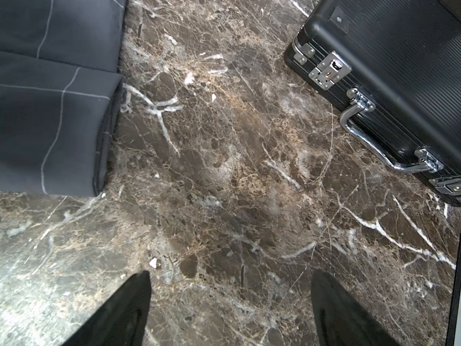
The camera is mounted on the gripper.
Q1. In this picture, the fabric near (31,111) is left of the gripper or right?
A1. Should be left.

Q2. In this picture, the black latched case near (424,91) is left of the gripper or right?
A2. Should be right.

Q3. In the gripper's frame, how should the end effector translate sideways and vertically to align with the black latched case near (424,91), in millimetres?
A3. You'd move 216 millimetres to the right and 40 millimetres up.

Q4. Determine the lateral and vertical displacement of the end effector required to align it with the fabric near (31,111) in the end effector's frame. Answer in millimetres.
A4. The in-plane displacement from the gripper axis to the fabric near (31,111) amounts to 164 millimetres to the left and 38 millimetres up.

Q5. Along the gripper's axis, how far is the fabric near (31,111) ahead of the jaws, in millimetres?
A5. Close to 112 millimetres.

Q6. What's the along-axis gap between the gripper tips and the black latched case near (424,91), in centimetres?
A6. I'd say 18.5 centimetres.

